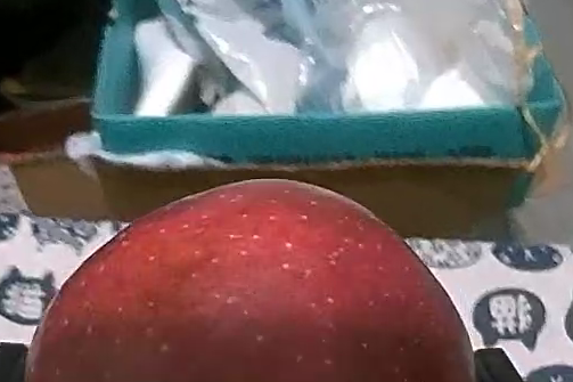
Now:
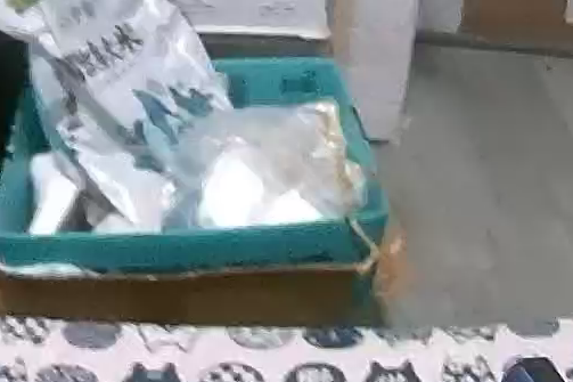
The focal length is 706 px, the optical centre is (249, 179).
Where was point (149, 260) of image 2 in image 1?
[285, 148]
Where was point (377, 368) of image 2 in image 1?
out of view
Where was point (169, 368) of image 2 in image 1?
hidden
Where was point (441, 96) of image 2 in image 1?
out of view
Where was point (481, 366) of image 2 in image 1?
out of view
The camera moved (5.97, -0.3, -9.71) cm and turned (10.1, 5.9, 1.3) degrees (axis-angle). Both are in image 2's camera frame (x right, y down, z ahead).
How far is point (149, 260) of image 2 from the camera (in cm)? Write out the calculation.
In image 1: (285, 148)
Lens distortion: small
Without the rotation = (285, 148) rotated by (-10.1, -5.9, -1.3) degrees = (213, 273)
Shift in x = 213 - 149 = 64 px
Pixels from centre = 213 - 249 = -36 px
Depth = (focal length * move right - pixels from centre * move ahead) / shift = (706 * 5.97 - (-36) * (-9.71)) / 64 = (4214.82 - 349.56) / 64 = 3865.26 / 64 = 60.4 cm
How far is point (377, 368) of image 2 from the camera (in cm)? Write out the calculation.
In image 1: out of view, so can't triangulate
Depth ≈ 43.9 cm
